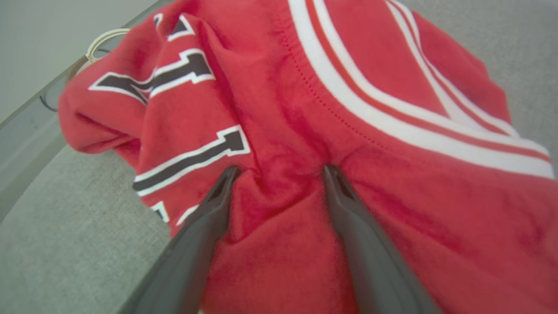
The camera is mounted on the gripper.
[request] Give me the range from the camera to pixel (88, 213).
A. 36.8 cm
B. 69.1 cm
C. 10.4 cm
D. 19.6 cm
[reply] C
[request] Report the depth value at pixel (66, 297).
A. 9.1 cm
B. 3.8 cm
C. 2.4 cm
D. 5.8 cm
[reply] A
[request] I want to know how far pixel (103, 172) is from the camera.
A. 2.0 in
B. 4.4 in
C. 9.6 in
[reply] B
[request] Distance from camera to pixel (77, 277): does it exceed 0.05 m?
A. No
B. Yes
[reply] B
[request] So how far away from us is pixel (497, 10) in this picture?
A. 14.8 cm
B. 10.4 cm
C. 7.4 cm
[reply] A
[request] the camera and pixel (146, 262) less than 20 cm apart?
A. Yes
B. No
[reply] A
